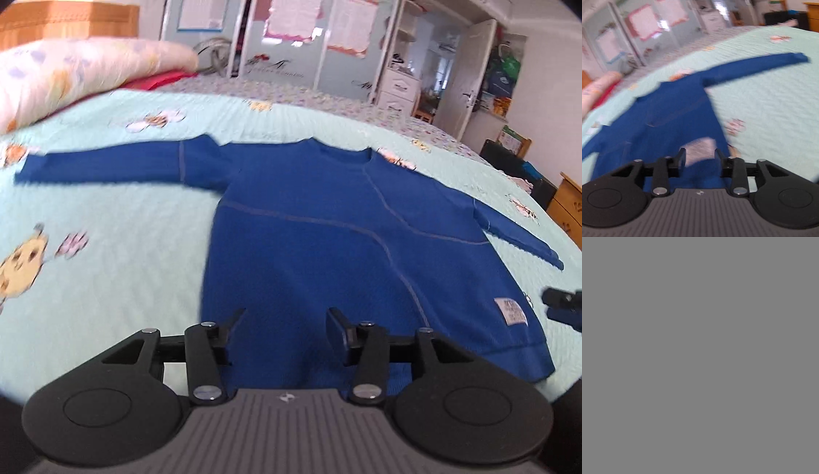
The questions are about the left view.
Can you see whether point (162,32) or point (97,253) is farther from the camera? Reply in plain English.
Point (162,32) is the farther one.
Tell me the distance between the camera and the pale green quilted bedspread at (109,255). Measure in cm. Reply in plain English.
Roughly 19.1 centimetres.
depth check: point (248,67) vs point (250,125), which is farther
Reply in plain English.
Looks like point (248,67).
how far is the pale green quilted bedspread at (109,255) from point (255,281) in real life
Measure in cm. Reply in plain English.
Looks like 12.6 centimetres.
Next: point (255,281) or point (225,438), which is closer to the camera? Reply in plain English.
Point (225,438).
How far does point (226,234) lie from the point of view of this shot in cm? Reply in plain English.
It's 23.4 centimetres away.
If you measured straight from point (225,438) to point (250,125) with a ruler, what would you get in cm? Reply in plain English.
approx 55.4 centimetres
